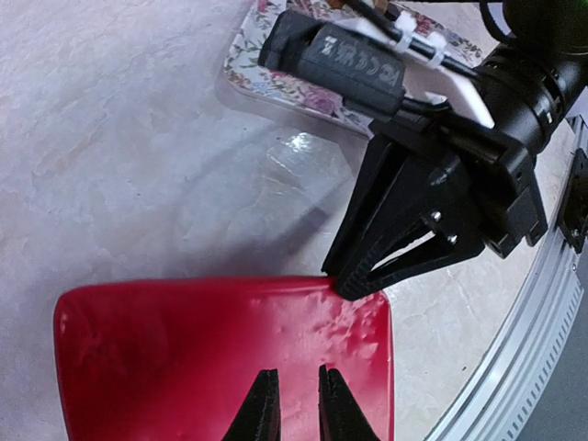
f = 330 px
Quick sanity check: the tray at 271,83 more than 20cm out from the camera?
[a] No
[b] Yes
b
Camera distance of the surface at 454,55?
[a] 34.3cm
[b] 59.5cm
[c] 19.8cm
a
i need the depth for the worktop at 120,138
[a] 7.6cm
[b] 13.0cm
[c] 22.0cm
[d] 37.2cm
c
What's the z-distance of the red box at 166,359 from the camera?
[a] 7.4cm
[b] 13.6cm
b
Which is nearer in depth, the surface at 546,81 or the surface at 310,146?
[a] the surface at 310,146
[b] the surface at 546,81
b
Could you figure out which of the surface at 350,336 and the surface at 202,383 is farther away?
[a] the surface at 202,383
[b] the surface at 350,336
b
